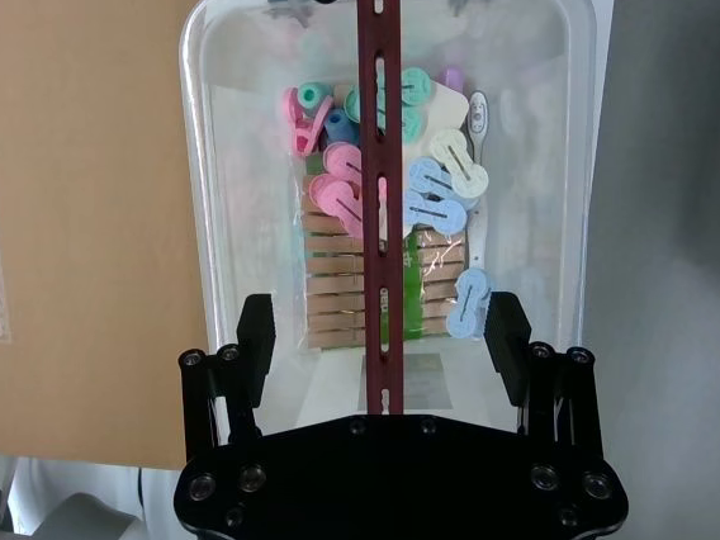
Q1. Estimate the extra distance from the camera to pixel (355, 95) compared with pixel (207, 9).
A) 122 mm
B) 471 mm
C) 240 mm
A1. A

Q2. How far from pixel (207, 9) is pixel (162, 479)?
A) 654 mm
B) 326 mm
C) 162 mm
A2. A

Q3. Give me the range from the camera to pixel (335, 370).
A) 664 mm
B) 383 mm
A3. B

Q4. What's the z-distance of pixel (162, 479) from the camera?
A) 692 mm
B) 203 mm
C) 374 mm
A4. A

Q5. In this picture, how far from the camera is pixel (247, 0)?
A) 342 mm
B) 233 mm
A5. B

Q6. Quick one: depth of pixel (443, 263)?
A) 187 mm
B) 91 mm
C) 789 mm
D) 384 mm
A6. D

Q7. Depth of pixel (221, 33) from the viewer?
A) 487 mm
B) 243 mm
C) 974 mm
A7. B

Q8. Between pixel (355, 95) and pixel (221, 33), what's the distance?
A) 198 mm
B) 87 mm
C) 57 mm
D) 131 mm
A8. D

